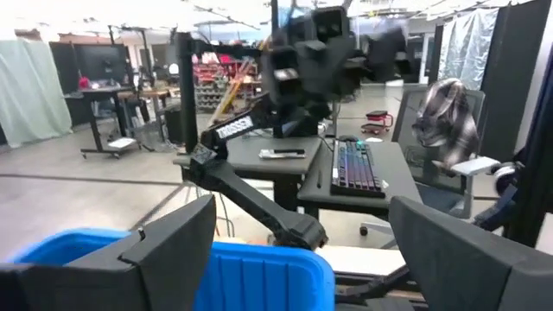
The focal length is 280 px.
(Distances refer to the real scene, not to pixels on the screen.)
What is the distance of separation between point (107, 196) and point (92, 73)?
1791 mm

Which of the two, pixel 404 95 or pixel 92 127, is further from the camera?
pixel 92 127

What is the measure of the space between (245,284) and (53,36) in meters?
5.789

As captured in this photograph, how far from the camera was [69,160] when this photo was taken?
12.215ft

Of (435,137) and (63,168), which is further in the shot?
(63,168)

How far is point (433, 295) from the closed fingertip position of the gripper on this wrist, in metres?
0.050

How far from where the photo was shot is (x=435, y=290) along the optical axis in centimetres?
8.1

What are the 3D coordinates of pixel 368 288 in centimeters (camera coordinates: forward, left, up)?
(49.2, -15.8, -23.0)

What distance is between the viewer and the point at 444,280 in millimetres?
77

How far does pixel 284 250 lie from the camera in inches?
14.71

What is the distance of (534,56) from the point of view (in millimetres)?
2649

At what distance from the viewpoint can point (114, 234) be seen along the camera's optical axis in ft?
1.390

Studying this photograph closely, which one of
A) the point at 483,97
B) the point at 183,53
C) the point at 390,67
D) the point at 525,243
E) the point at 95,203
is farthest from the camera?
the point at 95,203

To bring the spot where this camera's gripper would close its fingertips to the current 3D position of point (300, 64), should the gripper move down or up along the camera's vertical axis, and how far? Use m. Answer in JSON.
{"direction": "up", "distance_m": 0.126}

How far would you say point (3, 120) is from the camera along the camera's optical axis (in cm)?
406.8

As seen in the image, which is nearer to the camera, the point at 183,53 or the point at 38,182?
the point at 183,53

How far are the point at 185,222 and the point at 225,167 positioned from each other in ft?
1.776

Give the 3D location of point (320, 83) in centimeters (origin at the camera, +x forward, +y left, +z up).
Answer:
(31.3, -4.6, 8.4)

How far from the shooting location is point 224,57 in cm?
94.4

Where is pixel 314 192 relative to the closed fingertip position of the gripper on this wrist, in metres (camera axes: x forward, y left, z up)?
(0.723, -0.094, -0.082)

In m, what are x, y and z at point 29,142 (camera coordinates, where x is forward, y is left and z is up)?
(4.380, 3.943, 0.253)

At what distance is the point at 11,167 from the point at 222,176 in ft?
14.483

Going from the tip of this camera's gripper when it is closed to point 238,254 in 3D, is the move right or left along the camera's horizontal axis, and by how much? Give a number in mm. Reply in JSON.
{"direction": "left", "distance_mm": 65}

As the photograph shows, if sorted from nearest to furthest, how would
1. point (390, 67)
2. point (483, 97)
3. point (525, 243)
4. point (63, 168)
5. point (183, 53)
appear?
point (390, 67)
point (525, 243)
point (183, 53)
point (483, 97)
point (63, 168)

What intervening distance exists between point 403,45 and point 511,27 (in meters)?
3.479

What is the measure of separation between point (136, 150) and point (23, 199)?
4.771ft

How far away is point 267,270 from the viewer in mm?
377
